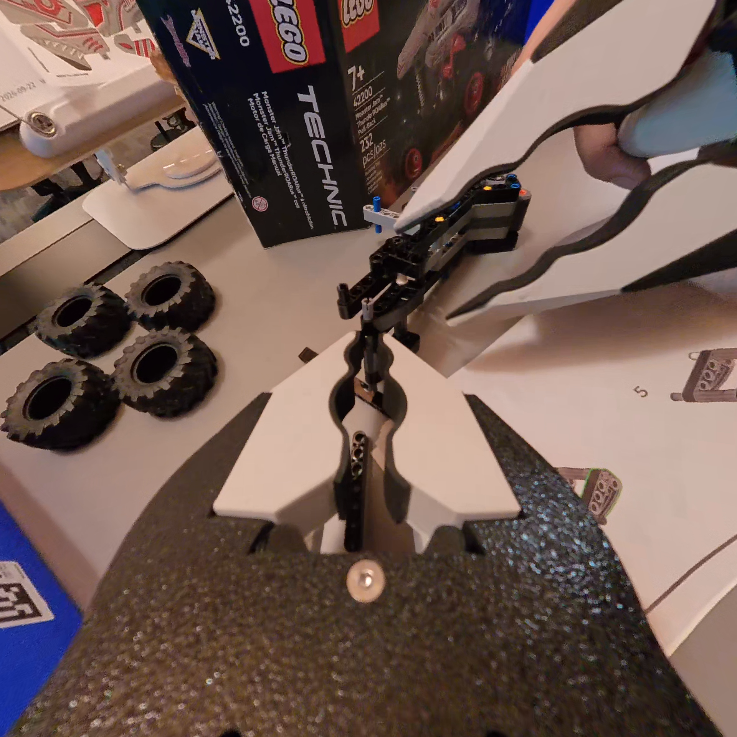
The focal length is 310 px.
So how far away from us is the instruction sheet located at x=598, y=418 in this picture (inches)? Answer: 5.9
Work out how far the spot at pixel x=605, y=400 is from the camera's viewpoint. Use inches. Answer: 6.1
What is the depth value of the black set box located at x=287, y=119 (inches)? Answer: 7.3
Which of the spot at pixel x=729, y=554 and the blue pin located at x=377, y=203 is at the greater distance from the camera? Answer: blue pin located at x=377, y=203
How far from the camera would you say the table located at x=259, y=279 is (inches)? Answer: 9.6
What is the depth value of the spot at pixel x=118, y=454 (inches)? Answer: 7.4
Along the viewing direction, how far away is the spot at pixel x=93, y=177 (inches)? Answer: 53.4
